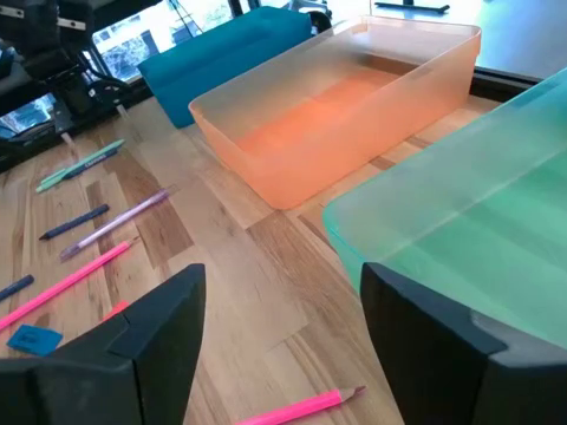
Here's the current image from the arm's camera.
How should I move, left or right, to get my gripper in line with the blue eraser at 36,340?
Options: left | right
left
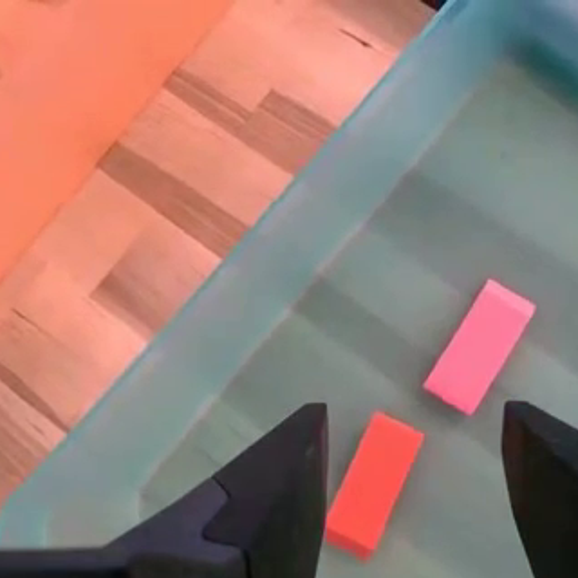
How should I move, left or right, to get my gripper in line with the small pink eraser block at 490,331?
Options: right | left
right
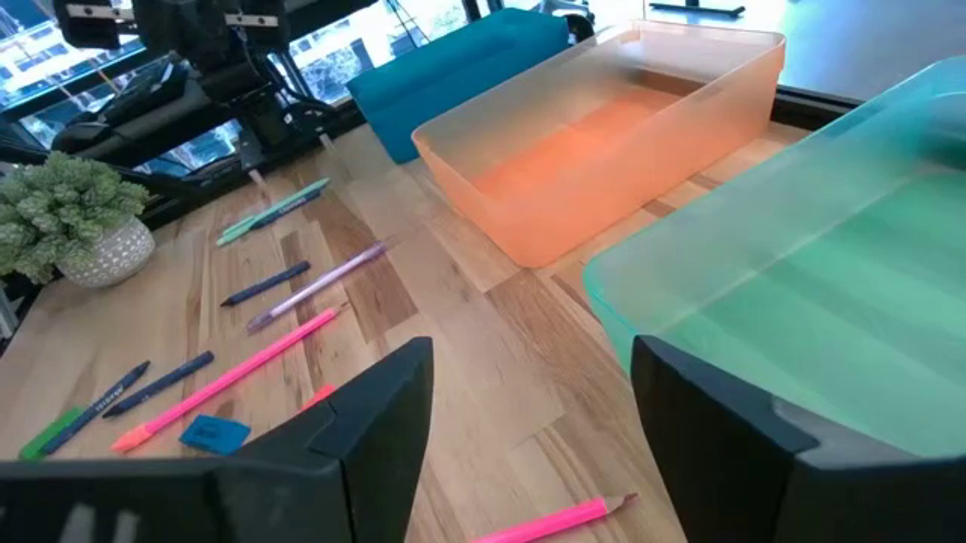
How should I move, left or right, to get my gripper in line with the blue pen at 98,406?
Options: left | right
left
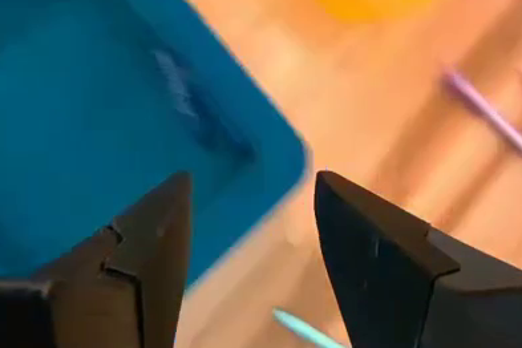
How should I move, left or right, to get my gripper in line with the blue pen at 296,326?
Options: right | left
right
